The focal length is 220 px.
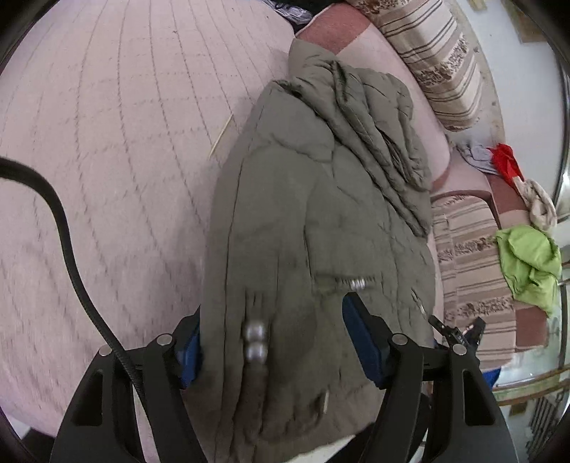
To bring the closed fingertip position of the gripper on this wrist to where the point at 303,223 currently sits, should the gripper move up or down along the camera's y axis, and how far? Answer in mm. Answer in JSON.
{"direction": "up", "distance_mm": 44}

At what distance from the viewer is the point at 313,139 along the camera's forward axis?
0.194 meters

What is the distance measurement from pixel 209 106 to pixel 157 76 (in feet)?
0.179

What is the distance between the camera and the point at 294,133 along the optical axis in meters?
0.175

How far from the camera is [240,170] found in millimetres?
124

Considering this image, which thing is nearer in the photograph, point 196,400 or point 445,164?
point 196,400

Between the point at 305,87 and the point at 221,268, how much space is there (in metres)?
0.212

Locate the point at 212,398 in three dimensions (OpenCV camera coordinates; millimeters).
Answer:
(-30, 68, 70)

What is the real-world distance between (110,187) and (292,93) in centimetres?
20.0

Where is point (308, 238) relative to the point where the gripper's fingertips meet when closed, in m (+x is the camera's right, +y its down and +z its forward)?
(0.017, -0.034, 0.016)

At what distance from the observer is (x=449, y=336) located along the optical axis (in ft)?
1.019

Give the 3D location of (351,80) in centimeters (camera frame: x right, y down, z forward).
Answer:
(8.5, -19.9, 21.6)

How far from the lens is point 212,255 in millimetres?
97

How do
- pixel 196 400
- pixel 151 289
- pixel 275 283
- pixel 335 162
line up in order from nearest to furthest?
pixel 196 400 → pixel 151 289 → pixel 275 283 → pixel 335 162

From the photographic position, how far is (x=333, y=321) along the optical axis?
0.141 metres

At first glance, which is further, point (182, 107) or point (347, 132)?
point (347, 132)

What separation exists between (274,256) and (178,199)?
6.3 cm

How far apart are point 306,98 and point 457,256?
860 millimetres

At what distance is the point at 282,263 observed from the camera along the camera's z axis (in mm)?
123

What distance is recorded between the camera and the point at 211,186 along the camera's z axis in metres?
0.130

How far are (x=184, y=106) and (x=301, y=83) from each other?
0.137m

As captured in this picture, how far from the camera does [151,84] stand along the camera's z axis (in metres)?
0.109

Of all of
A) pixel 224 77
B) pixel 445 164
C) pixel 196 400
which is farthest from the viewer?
pixel 445 164

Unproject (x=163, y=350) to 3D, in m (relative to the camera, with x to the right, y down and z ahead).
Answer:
(-0.043, 0.041, 0.062)

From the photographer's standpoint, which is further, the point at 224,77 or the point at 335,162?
the point at 335,162

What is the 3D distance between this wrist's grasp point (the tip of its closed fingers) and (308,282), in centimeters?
1.7

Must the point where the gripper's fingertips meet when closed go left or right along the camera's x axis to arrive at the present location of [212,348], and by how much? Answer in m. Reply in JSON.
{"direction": "left", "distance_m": 0.030}
